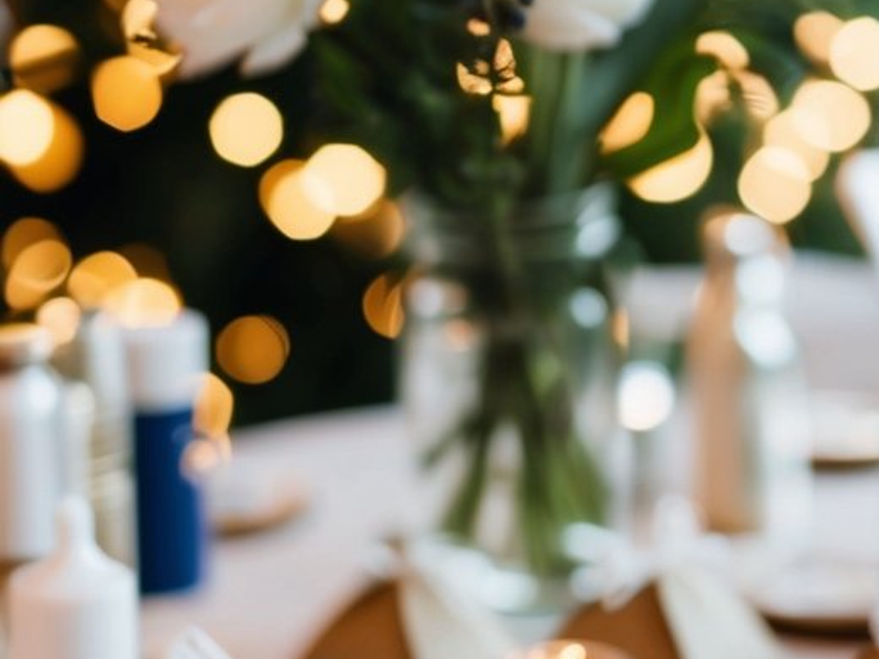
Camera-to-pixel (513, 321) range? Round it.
1.3 metres
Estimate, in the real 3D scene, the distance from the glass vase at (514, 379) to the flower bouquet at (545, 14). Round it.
0.2 metres
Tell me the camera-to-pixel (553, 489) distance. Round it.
1.3 metres
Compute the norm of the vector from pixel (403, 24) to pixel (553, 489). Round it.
0.2 metres
